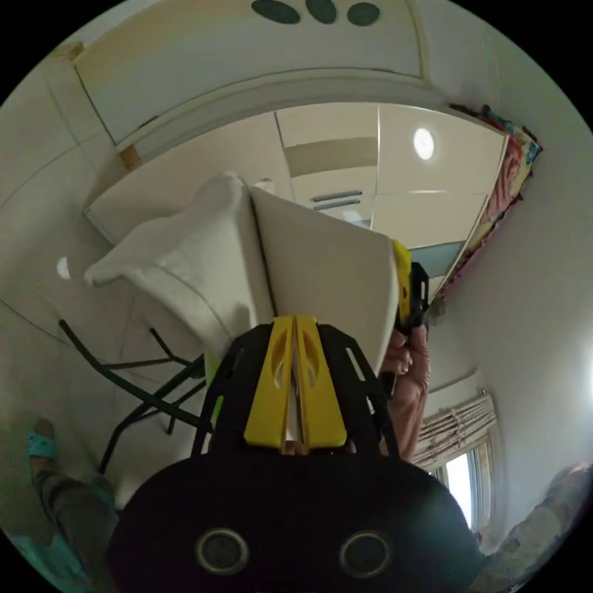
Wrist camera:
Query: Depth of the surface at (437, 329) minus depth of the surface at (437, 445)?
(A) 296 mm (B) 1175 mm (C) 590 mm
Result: B
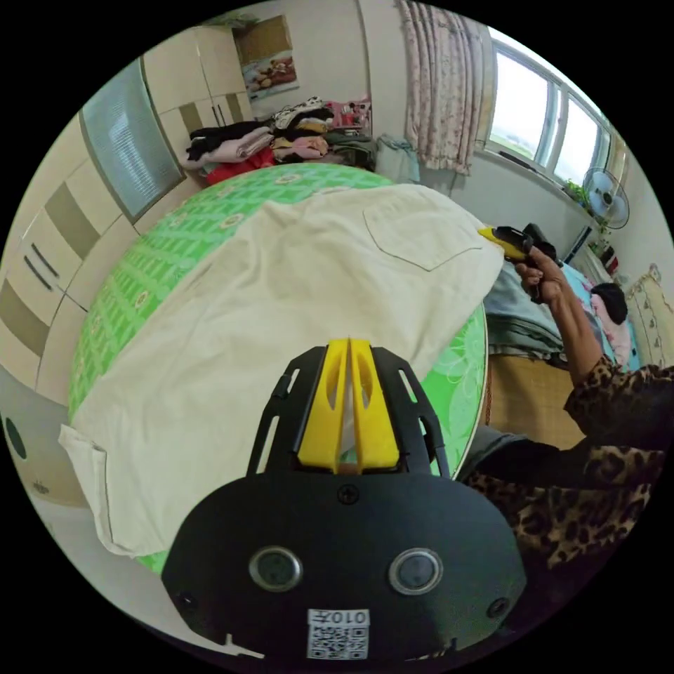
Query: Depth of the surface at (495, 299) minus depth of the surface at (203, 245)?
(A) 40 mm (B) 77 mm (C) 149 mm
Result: C
